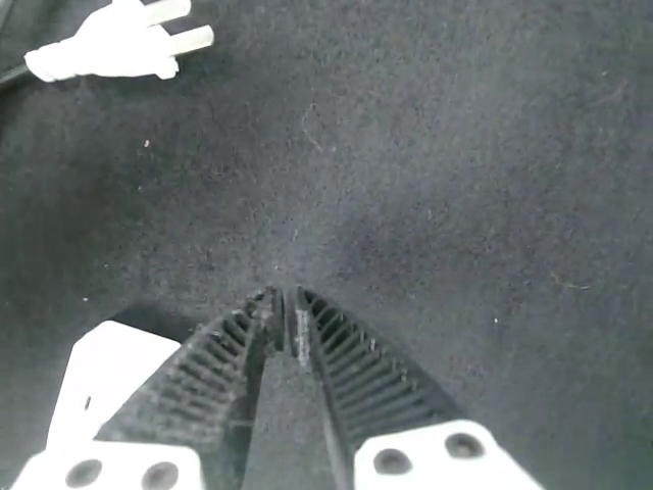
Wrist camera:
Operator: Is the plug at (x=113, y=46) less than 0.05 m away from where the picture was taken? Yes or no?
Robot: no
Operator: Please identify which of the point at (x=102, y=432) and the point at (x=413, y=310) is nearest the camera.
Robot: Pretty sure it's the point at (x=102, y=432).
Operator: Estimate the distance from the camera to the point at (x=452, y=421).
Robot: About 0.082 m from the camera.
Operator: Is the point at (x=509, y=167) or is the point at (x=424, y=433) the farther one from the camera?
Robot: The point at (x=509, y=167), by depth.
Operator: For this image, determine the depth of the point at (x=229, y=418).
Robot: Depth: 0.085 m.
Operator: What's the depth of the point at (x=208, y=320) in this frame?
Robot: 0.154 m, roughly.
